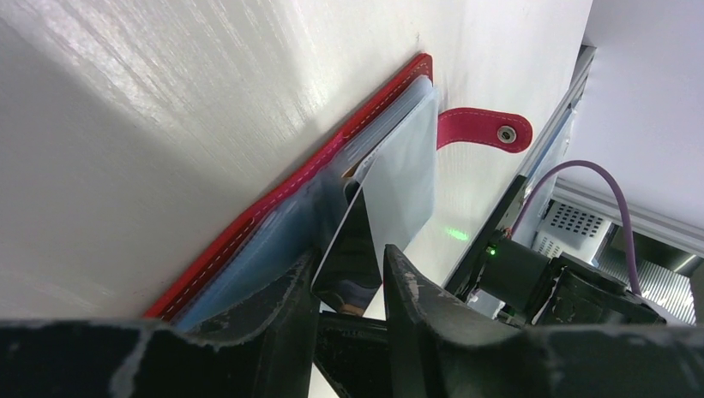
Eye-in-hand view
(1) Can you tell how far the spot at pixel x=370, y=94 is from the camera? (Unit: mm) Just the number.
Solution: 139
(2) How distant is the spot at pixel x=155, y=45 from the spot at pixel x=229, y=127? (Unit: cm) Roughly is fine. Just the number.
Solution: 3
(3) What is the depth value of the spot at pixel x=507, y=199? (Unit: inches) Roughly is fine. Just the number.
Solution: 15
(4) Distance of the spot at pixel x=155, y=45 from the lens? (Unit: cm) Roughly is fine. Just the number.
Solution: 8
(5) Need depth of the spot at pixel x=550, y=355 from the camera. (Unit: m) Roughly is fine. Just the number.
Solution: 0.03
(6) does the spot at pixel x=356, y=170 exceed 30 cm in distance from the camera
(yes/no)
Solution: no
